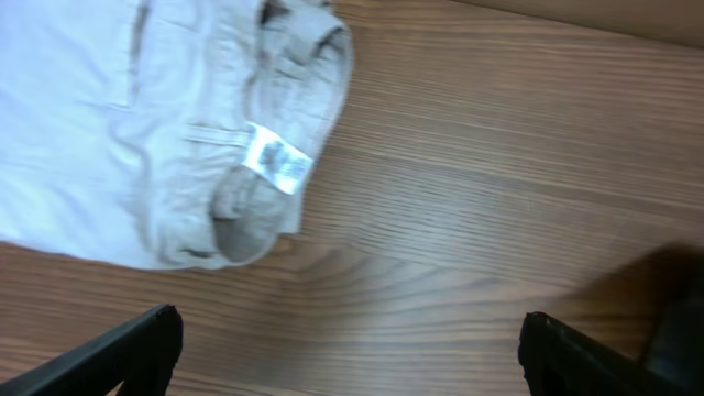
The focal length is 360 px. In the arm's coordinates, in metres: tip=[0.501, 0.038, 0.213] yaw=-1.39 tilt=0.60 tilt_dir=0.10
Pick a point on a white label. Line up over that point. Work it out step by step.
White label: at (275, 160)
Spot straight below the gripper: (336, 272)
Offset right in the image ≈ -0.051 m
Offset up in the image ≈ 0.092 m
Image right, in the arm's axes = (cos(yaw), sin(yaw)) = (cos(-1.39), sin(-1.39)) = (0.180, -0.984)
Image up, in the arm's axes = (-sin(yaw), cos(yaw)) = (0.984, 0.180)
Move = offset right * image right + offset up * image up = -0.051 * (0.180, -0.984) + 0.092 * (0.984, 0.180) = (0.081, 0.067) m
Goal = tip + move = (0.501, 0.038) + (0.081, 0.067) = (0.582, 0.105) m
Distance to move = sqrt(0.081^2 + 0.067^2) = 0.105 m
Lined up to begin with (within 0.02 m)? 0.105 >= 0.02, so no
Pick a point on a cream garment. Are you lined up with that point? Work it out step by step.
Cream garment: at (140, 80)
Spot straight below the gripper: (336, 272)
Offset right in the image ≈ -0.151 m
Offset up in the image ≈ 0.143 m
Image right, in the arm's axes = (cos(yaw), sin(yaw)) = (cos(-1.39), sin(-1.39)) = (0.180, -0.984)
Image up, in the arm's axes = (-sin(yaw), cos(yaw)) = (0.984, 0.180)
Move = offset right * image right + offset up * image up = -0.151 * (0.180, -0.984) + 0.143 * (0.984, 0.180) = (0.114, 0.174) m
Goal = tip + move = (0.501, 0.038) + (0.114, 0.174) = (0.615, 0.212) m
Distance to move = sqrt(0.114^2 + 0.174^2) = 0.208 m
Lined up (within 0.02 m)? 0.208 >= 0.02, so no
